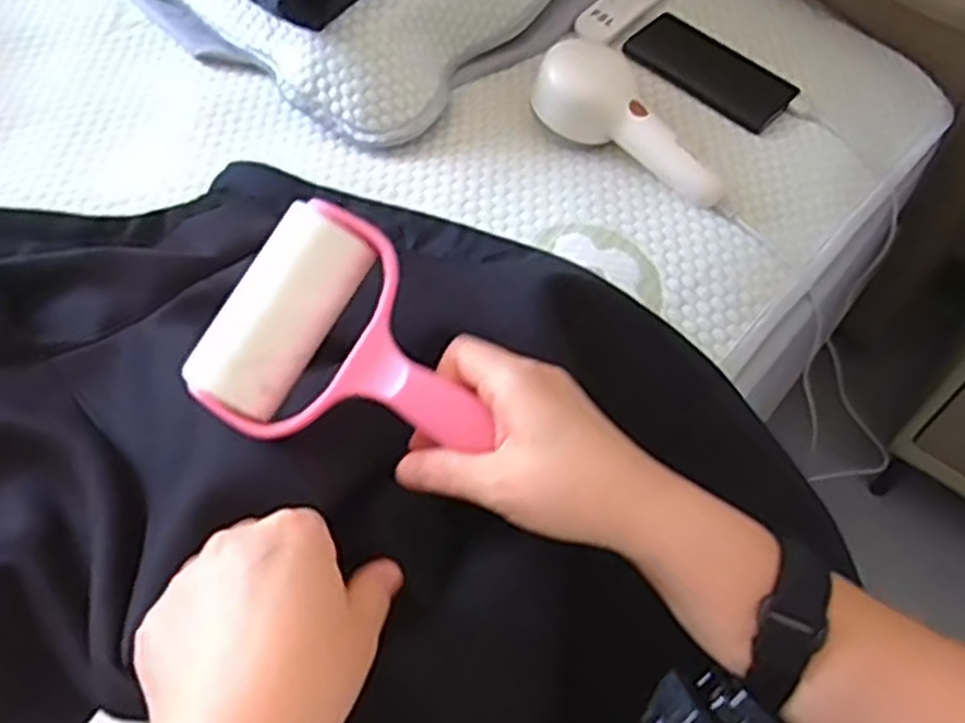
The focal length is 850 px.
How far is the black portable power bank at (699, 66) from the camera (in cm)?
74.4
